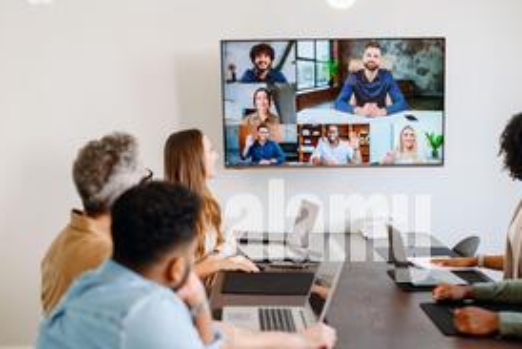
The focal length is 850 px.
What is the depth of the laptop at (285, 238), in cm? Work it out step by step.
Opposite edges: (238, 247), (319, 205)
True size ≈ 43.4 cm
Apparent size = √((319 − 238)² + (247 − 205)²) = 91 px
Depth = focal length × true size ÷ apparent size = 850 × 43.4 ÷ 91 = 405.4 cm
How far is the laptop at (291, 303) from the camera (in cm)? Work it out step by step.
Opposite edges: (218, 292), (338, 285)
True size ≈ 35.4 cm
Apparent size = √((338 − 218)² + (292 − 285)²) = 120 px
Depth = focal length × true size ÷ apparent size = 850 × 35.4 ÷ 120 = 250.8 cm
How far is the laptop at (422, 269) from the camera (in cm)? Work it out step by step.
Opposite edges: (388, 224), (462, 282)
True size ≈ 34.1 cm
Apparent size = √((462 − 388)² + (282 − 224)²) = 94 px
Depth = focal length × true size ÷ apparent size = 850 × 34.1 ÷ 94 = 308.4 cm
